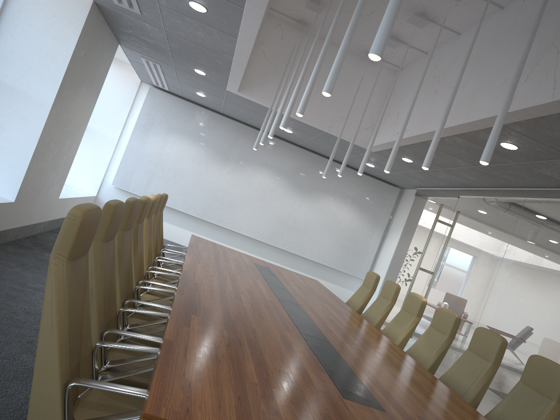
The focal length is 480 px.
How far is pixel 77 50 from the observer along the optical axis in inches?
261

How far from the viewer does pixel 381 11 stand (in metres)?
7.02

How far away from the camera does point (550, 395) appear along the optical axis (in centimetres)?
362

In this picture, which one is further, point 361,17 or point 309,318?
point 361,17

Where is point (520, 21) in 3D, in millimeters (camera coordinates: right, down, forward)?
(2634, -2066, 5302)

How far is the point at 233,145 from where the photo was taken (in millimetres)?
11633

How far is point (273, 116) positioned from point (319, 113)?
1703 millimetres

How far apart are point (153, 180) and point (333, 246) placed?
4666 millimetres

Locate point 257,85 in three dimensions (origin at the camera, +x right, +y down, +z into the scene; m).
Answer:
(-0.41, -2.24, 8.68)

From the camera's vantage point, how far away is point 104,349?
2951 mm

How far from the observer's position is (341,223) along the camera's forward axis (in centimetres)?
1214

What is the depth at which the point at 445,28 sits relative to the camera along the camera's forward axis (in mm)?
6756

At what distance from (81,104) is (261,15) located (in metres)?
4.17

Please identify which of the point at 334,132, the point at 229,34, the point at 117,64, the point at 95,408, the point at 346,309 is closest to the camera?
the point at 95,408

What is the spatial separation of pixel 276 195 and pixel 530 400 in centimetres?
855

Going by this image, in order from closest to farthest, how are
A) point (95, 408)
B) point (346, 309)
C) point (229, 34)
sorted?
point (95, 408), point (229, 34), point (346, 309)

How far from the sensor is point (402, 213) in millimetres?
11999

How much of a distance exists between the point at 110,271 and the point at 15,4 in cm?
495

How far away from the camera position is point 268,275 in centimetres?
653

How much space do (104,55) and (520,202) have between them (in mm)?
7095

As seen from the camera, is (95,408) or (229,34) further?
(229,34)

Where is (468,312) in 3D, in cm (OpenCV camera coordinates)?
(308, 168, 793)

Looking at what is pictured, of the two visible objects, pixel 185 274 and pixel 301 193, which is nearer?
pixel 185 274
